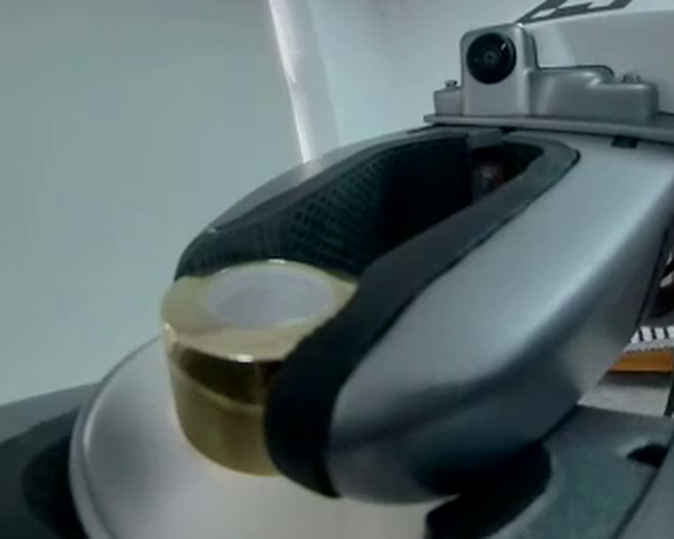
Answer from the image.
What is the true 3D distance from pixel 445,64 to pixel 57,169? Roughly is fine. Answer in a sentence.
It's about 240cm.
What is the true 3D distance from pixel 93,276 to pixel 167,41? Roughly is fine. Answer in a sentence.
It's about 93cm.
What is the true 3D distance from pixel 220,17 to pixel 430,5? Roughly is fine. Answer in a sentence.
It's about 167cm.
